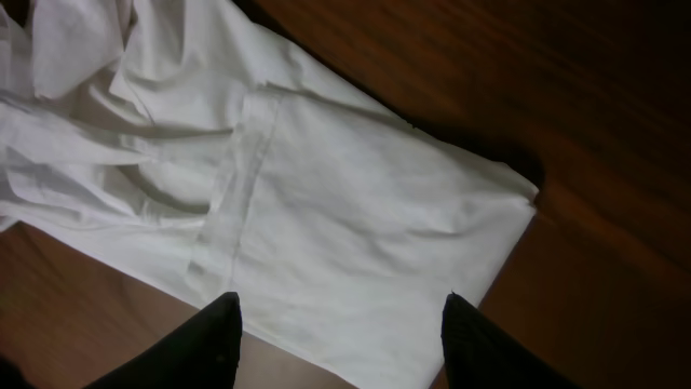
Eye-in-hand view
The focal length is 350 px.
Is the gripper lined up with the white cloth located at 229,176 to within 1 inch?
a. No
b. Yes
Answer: a
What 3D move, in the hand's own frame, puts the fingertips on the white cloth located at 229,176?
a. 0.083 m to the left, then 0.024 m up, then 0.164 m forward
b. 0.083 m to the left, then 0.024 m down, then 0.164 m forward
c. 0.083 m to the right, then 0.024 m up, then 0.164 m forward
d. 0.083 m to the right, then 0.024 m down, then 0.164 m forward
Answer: b
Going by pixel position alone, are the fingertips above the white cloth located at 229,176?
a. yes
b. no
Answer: b
